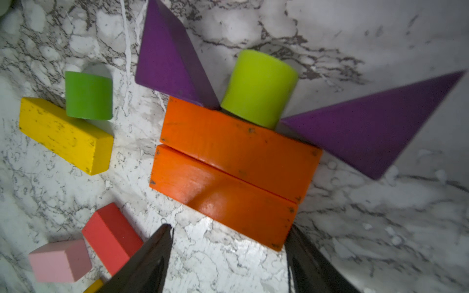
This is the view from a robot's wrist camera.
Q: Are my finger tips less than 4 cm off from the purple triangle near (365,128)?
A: No
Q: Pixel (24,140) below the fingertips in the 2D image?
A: No
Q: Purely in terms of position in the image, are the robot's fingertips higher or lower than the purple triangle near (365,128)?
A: Lower
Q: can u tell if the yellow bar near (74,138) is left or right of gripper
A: Left
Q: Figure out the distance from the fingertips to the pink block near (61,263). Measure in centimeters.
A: ~16.6 cm
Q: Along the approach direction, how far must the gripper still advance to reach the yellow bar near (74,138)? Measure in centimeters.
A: ~4.9 cm
